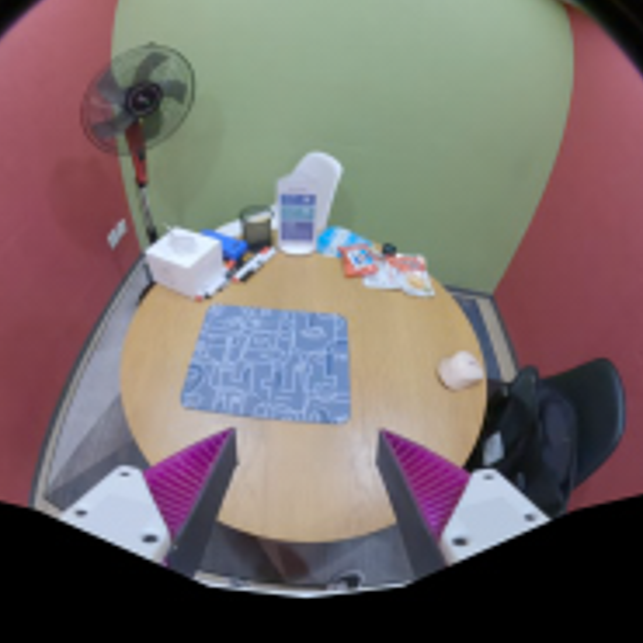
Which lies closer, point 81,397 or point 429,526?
point 429,526

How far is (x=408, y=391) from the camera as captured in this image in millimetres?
560

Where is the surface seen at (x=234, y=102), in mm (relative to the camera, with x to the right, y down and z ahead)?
(-386, -1013, 1088)

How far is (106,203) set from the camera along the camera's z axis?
4.089ft

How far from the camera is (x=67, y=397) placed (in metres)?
1.07

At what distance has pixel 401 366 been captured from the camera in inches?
23.52

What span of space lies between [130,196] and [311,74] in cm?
124.5

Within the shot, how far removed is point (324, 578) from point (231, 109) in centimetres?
199.5

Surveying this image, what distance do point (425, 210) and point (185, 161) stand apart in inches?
51.10

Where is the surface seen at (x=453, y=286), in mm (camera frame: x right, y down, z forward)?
(882, -231, 1889)

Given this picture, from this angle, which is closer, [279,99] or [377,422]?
[377,422]

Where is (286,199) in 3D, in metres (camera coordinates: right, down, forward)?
(-0.082, -0.294, 0.693)

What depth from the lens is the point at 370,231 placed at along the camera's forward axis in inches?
64.21

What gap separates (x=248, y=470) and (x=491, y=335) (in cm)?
176.6

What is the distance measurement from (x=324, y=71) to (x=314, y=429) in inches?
53.57

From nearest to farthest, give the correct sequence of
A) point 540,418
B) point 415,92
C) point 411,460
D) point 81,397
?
1. point 411,460
2. point 540,418
3. point 415,92
4. point 81,397

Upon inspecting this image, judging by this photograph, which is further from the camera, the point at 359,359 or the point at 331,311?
the point at 331,311

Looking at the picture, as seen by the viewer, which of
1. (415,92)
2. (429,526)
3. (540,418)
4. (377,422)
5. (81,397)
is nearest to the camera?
(429,526)

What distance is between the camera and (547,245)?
50.83 inches

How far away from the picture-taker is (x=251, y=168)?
1.37 m

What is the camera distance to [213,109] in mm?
1107

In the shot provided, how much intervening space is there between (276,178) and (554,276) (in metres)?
1.56

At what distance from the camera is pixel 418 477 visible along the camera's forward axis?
0.354ft
